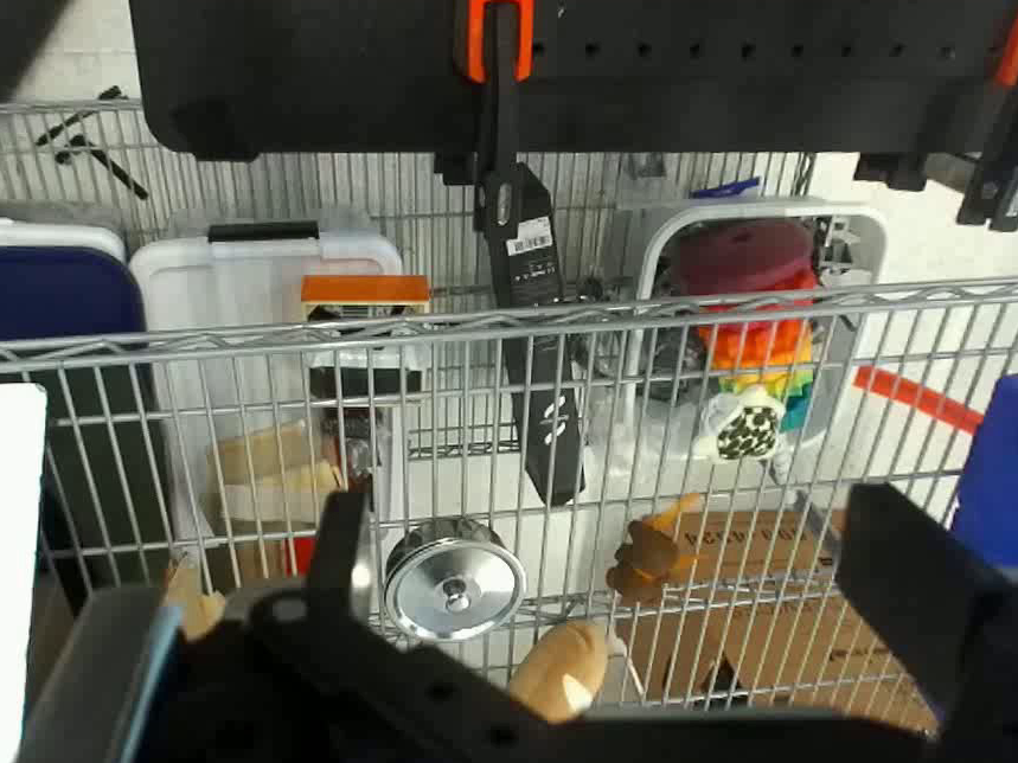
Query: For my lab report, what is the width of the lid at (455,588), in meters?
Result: 0.099 meters
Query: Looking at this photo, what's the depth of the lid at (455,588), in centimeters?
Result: I'd say 62.0 centimeters.
